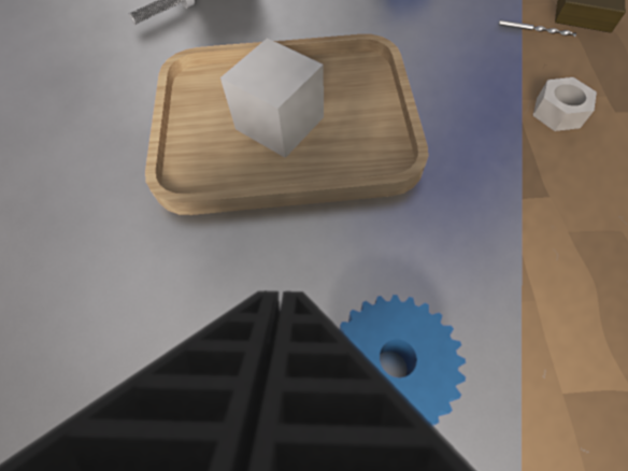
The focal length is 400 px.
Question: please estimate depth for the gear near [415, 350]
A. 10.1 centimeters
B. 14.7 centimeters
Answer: B

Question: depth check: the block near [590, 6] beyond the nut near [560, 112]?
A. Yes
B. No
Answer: A

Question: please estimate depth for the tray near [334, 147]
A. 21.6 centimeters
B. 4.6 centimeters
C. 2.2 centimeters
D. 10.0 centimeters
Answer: A

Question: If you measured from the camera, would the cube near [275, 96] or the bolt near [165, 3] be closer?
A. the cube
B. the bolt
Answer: A

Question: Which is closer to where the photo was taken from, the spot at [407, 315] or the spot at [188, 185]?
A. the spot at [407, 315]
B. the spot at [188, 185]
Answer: A

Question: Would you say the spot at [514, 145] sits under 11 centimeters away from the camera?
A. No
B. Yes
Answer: A

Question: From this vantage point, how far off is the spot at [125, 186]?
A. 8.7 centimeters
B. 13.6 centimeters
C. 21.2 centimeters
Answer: C

